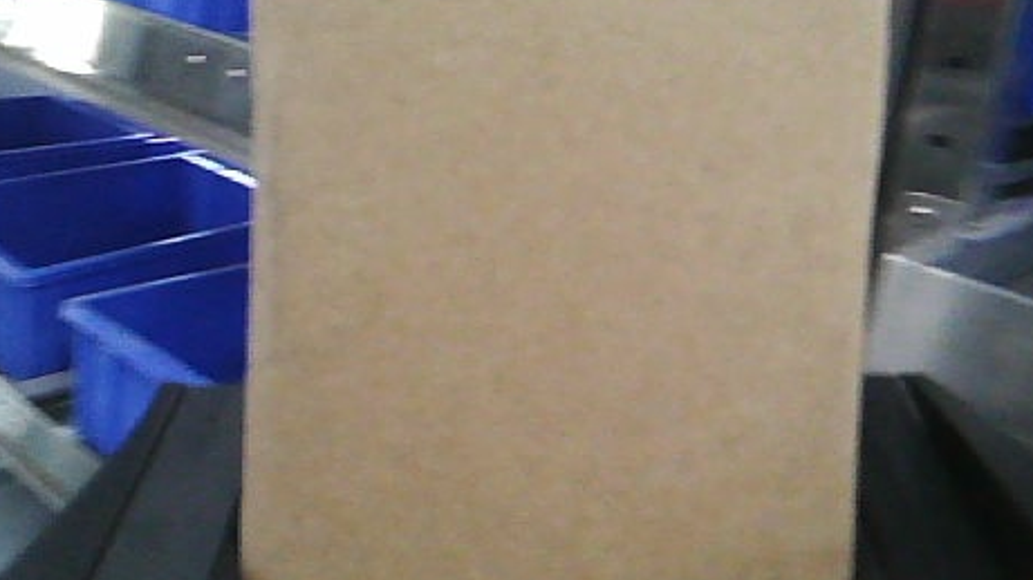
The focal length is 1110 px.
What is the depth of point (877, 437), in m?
0.095
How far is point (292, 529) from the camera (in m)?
0.083
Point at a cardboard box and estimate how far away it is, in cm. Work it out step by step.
Pixel: (574, 97)
Edge pixels: (259, 180), (875, 190)
Size in the image = √((875 − 259)² + (190 − 180)²) = 616 px
Physical size ≈ 4.6 cm
Depth = focal length × physical size ÷ size in the image = 1110 × 4.6 ÷ 616 = 8.3 cm
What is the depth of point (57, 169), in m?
1.738
